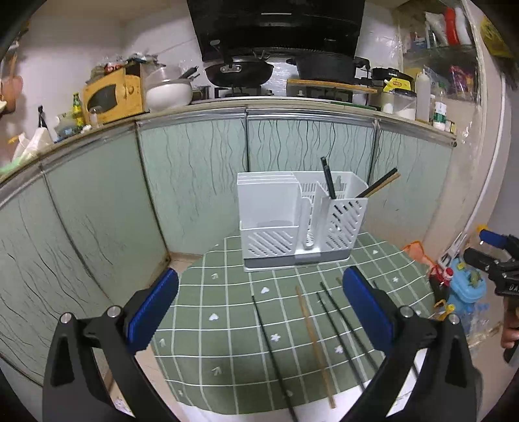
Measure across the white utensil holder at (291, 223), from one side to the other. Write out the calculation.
True size ≈ 18.7 cm
Edge pixels: (301, 172), (305, 263)
Size in pixels = √((305 − 301)² + (263 − 172)²) = 91 px
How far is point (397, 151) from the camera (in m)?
0.58
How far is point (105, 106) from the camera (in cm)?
69.6
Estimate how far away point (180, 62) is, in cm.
93.4
